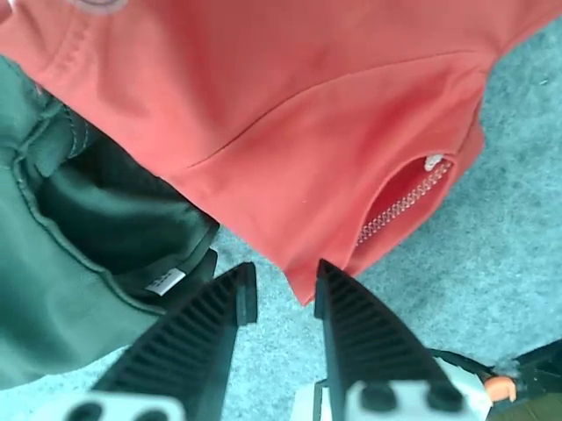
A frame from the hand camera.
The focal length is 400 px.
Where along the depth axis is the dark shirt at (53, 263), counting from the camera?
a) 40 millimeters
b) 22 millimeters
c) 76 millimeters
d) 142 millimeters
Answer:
d)
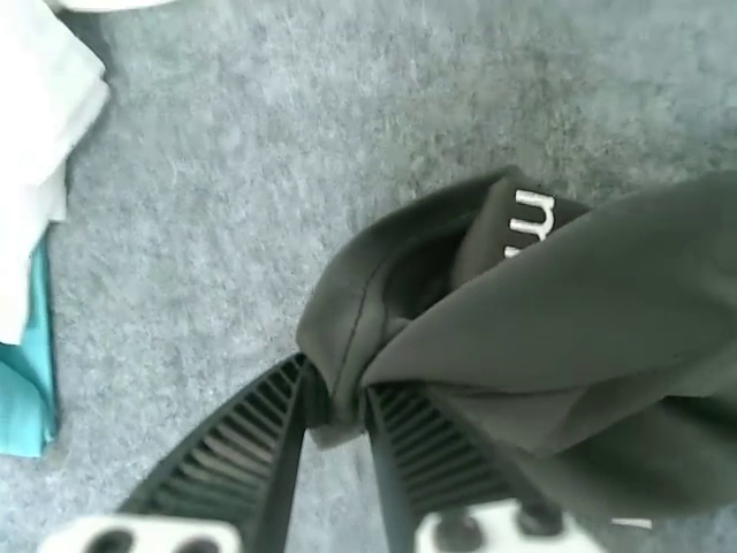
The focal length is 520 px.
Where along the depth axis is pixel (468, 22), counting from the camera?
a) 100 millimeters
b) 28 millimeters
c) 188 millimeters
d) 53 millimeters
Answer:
c)
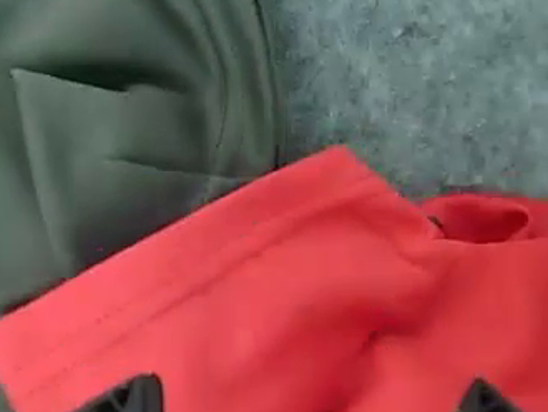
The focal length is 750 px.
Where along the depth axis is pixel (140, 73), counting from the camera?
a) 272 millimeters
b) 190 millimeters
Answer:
b)
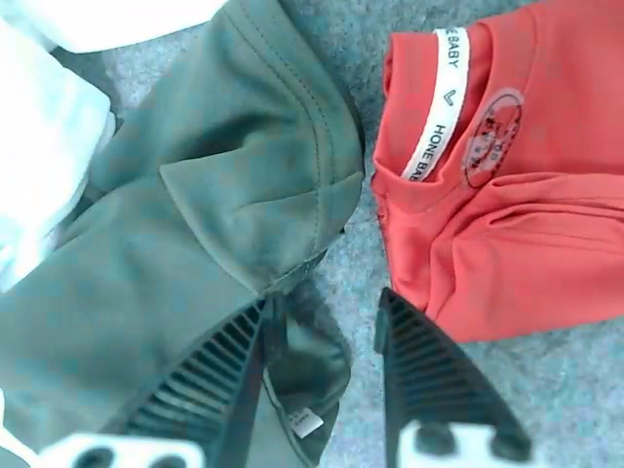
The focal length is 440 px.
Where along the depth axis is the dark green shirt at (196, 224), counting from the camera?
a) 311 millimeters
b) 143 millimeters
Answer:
b)
